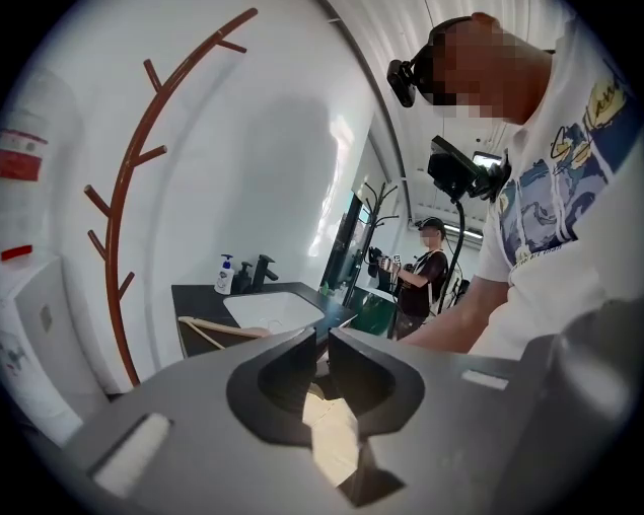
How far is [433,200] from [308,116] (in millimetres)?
3725

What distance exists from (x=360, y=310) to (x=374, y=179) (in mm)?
1929

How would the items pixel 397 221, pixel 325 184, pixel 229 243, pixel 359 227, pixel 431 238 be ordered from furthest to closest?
pixel 397 221
pixel 359 227
pixel 431 238
pixel 325 184
pixel 229 243

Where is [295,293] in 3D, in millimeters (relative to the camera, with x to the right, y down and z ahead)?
(-157, 215, 890)

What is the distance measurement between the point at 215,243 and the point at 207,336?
0.388m

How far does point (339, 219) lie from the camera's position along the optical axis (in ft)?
4.192

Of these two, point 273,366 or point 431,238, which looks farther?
point 431,238

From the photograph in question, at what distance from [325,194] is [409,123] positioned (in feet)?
5.600

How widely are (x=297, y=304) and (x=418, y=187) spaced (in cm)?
354.5

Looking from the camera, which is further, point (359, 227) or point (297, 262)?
point (359, 227)

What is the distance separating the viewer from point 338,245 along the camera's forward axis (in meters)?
1.964

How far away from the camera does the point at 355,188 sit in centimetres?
177.8

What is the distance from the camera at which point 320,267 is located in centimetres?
127.6

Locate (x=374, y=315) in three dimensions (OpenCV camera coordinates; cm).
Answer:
(67.0, 74.6, 182.7)

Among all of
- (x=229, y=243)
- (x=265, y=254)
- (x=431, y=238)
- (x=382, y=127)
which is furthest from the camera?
(x=382, y=127)

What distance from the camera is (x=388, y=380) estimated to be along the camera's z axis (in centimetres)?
5.4

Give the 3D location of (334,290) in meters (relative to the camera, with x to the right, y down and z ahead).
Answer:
(0.177, 0.481, 2.193)

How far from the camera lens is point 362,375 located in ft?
0.230

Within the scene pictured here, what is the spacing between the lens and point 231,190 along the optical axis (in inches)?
21.86

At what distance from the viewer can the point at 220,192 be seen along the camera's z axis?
1.714 ft

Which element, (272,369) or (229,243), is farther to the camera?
(229,243)

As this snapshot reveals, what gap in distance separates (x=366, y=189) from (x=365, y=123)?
0.961 meters

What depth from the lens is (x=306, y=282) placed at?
1.183 metres
